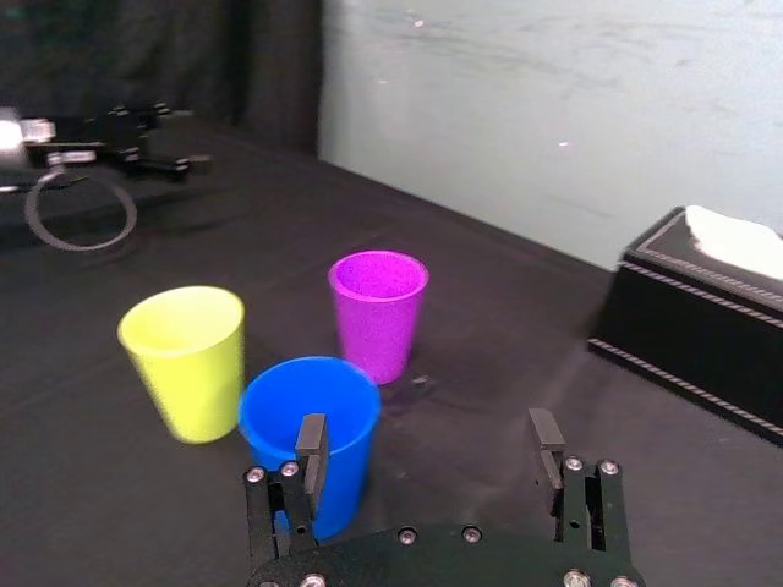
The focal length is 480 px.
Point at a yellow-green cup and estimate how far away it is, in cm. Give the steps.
Location: (180, 336)
Edges: (180, 289), (180, 439)
Span in pixels = 439 − 289 = 150 px
True span ≈ 9.4 cm
Distance from the camera = focal length × true span ÷ span in pixels = 480 × 9.4 ÷ 150 = 30.1 cm
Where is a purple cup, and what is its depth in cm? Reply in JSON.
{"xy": [379, 286], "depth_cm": 36.2}
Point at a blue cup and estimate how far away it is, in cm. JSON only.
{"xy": [302, 385], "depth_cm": 25.7}
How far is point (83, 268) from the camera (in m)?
0.458
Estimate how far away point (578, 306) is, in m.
0.453
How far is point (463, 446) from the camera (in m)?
0.310
